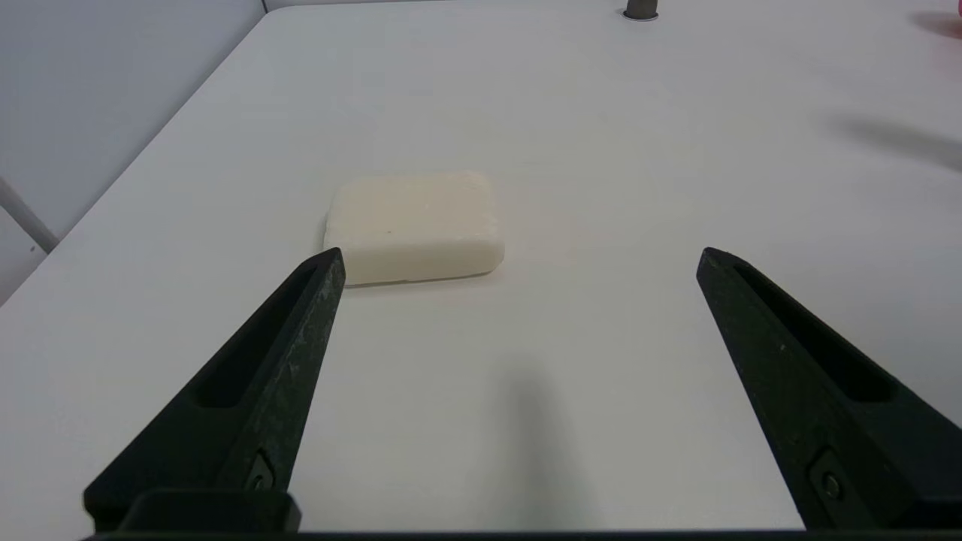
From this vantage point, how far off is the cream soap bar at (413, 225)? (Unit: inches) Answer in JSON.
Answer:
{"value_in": 9.0}
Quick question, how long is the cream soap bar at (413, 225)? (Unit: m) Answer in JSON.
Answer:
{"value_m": 0.084}
